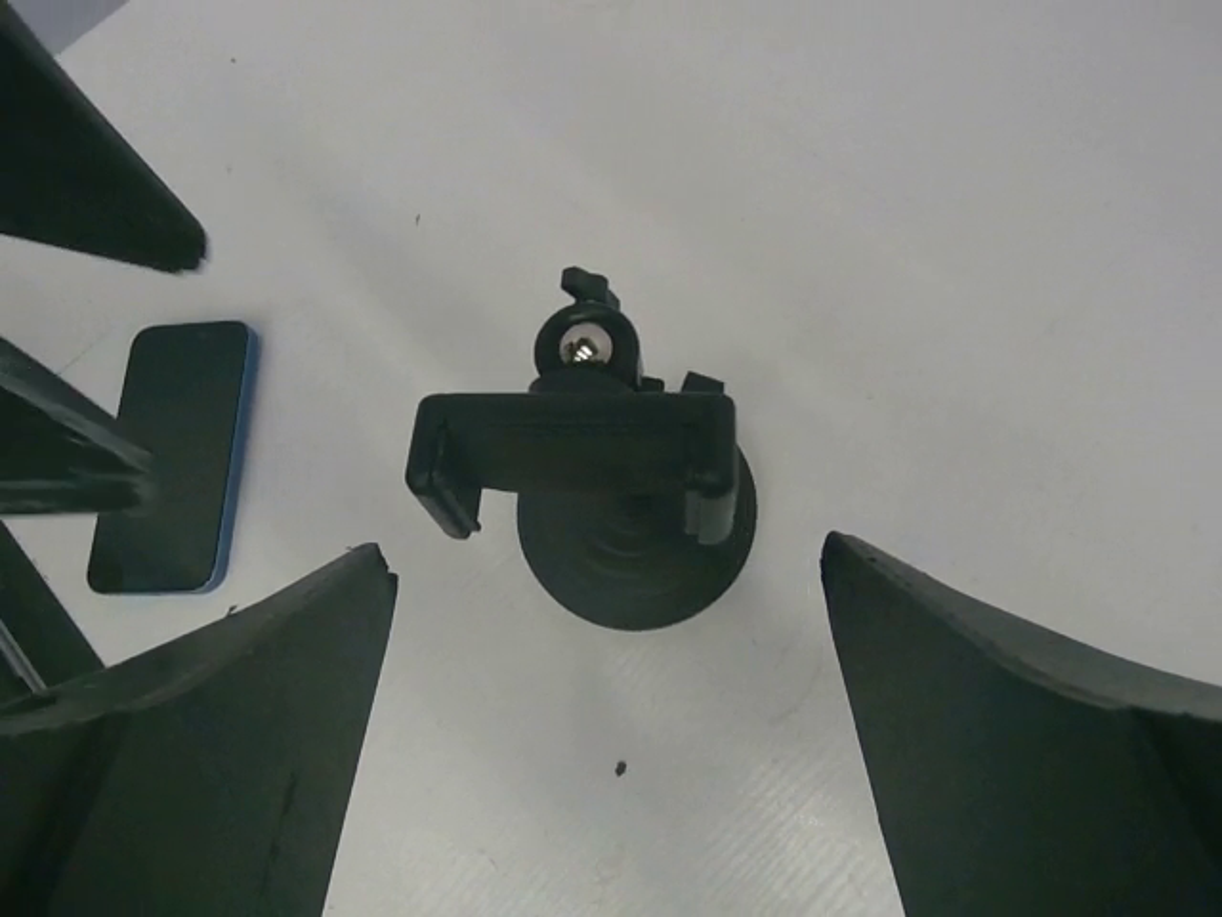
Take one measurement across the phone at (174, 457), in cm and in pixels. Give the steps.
Real size ≈ 14.6 cm
Endpoints: (152, 593), (197, 324)
Size in the image = sqrt((197 - 152)^2 + (593 - 324)^2) = 273 px
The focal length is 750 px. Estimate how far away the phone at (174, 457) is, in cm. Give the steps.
Distance from the camera = focal length * real size / size in the image = 750 * 14.6 / 273 = 40.1 cm
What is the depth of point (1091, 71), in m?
0.407
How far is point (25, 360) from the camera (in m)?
0.111
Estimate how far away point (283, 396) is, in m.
0.394
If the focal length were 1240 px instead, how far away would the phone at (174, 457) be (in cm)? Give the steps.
Distance from the camera = focal length * real size / size in the image = 1240 * 14.6 / 273 = 66.3 cm
